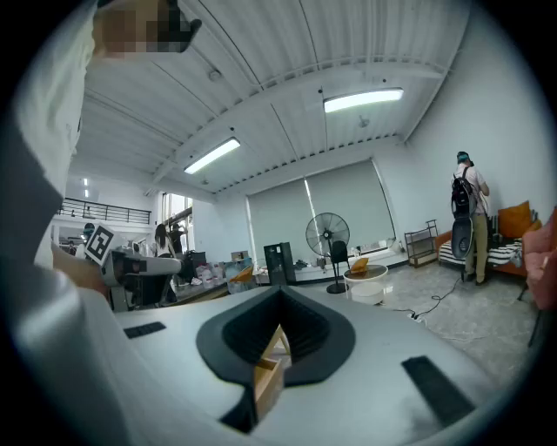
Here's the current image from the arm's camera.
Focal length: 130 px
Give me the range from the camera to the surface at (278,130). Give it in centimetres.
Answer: About 233.7 centimetres.
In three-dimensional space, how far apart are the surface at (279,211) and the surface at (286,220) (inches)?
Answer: ~14.4 inches
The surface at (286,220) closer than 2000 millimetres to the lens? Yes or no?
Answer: no
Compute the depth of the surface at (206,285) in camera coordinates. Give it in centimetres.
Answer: 338.4 centimetres, roughly.
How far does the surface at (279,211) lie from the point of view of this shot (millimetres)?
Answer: Depth: 3915 millimetres.
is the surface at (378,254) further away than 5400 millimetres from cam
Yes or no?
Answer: no
